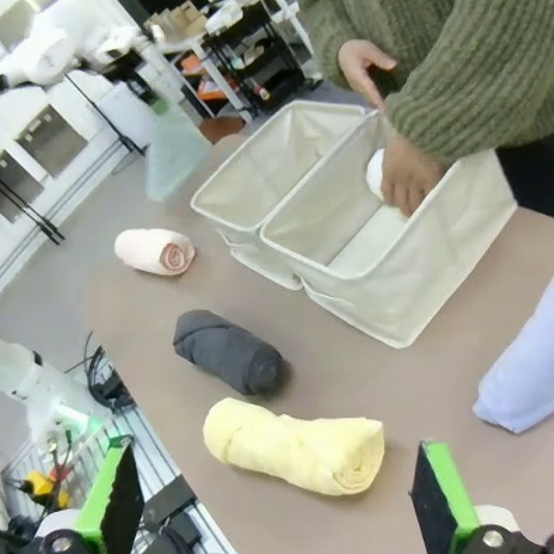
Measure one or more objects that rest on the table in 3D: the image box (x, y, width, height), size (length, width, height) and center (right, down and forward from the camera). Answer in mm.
yellow rolled towel: [203, 398, 181, 97]; [213, 82, 83]; [21, 202, 562] mm

